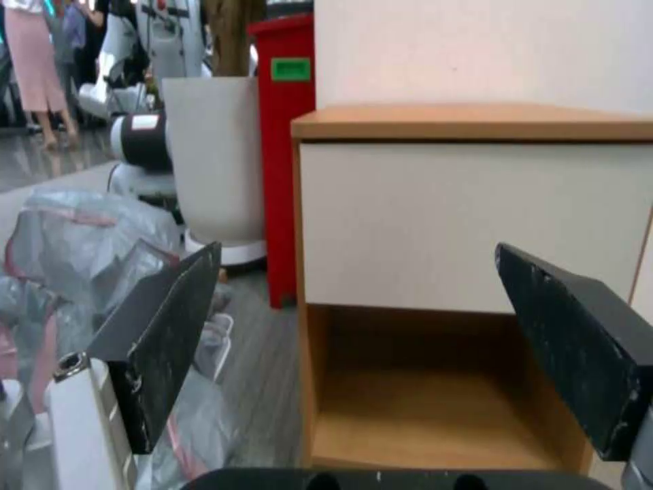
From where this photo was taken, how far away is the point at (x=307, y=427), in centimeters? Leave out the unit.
49.3
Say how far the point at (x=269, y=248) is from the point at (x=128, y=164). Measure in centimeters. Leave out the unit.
74.4
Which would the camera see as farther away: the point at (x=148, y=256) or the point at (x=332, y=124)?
point at (x=148, y=256)
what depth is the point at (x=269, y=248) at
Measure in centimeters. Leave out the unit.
94.9
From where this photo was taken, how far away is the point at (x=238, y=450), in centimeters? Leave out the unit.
60.4
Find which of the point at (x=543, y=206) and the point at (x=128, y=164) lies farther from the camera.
point at (x=128, y=164)
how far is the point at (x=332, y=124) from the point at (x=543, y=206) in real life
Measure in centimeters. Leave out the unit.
22.6
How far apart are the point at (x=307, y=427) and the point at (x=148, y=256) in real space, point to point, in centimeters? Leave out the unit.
41.5
